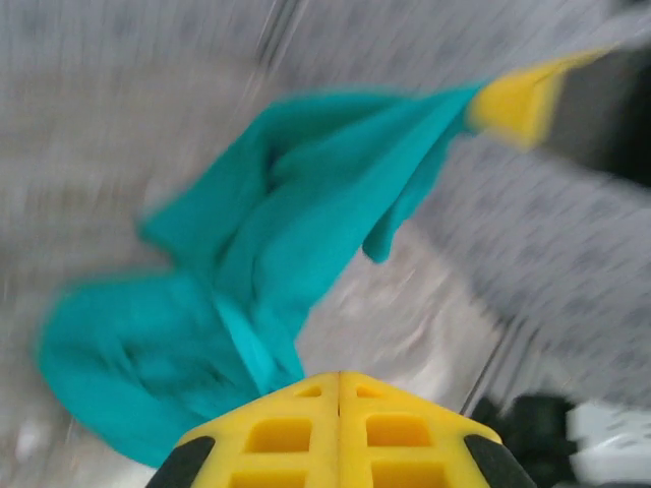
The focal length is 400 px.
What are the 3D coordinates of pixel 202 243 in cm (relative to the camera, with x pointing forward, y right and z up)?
(42.7, -13.7, 0.1)

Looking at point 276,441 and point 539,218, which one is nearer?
point 276,441

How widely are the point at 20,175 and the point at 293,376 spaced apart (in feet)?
1.190

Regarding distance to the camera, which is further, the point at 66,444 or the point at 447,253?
the point at 447,253

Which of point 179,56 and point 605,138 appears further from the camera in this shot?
point 179,56

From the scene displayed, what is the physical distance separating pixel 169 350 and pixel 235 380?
6.9cm

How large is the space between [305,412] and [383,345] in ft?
1.608

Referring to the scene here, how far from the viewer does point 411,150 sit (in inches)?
9.03

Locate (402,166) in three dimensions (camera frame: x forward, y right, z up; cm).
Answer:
(23.4, 4.2, 4.6)

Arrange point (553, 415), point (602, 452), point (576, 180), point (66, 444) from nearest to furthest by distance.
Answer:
point (66, 444) < point (602, 452) < point (553, 415) < point (576, 180)

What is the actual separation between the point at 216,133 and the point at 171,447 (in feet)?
1.443

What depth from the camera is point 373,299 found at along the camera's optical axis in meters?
0.582

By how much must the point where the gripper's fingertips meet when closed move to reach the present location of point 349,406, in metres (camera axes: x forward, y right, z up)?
(-0.020, 0.002, 0.005)

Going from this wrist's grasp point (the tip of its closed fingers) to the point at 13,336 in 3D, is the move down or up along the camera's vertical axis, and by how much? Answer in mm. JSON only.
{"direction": "down", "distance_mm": 45}

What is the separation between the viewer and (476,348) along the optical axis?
633mm

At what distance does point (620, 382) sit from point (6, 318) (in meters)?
0.857

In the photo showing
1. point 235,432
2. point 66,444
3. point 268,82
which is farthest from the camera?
point 268,82

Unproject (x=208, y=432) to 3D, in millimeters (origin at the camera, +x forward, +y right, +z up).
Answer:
(65, -20, -31)

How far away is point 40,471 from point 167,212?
0.261 m

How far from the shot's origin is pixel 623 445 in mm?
369

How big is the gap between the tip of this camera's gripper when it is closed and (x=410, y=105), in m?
0.191

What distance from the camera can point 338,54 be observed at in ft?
2.506

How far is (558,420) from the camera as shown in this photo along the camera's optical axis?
0.411 m

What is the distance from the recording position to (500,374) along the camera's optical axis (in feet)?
2.059

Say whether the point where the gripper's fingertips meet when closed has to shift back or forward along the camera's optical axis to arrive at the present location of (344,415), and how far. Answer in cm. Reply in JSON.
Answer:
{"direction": "back", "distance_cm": 2.4}

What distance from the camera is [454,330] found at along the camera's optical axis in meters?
0.630

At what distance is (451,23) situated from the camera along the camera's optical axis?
0.627m
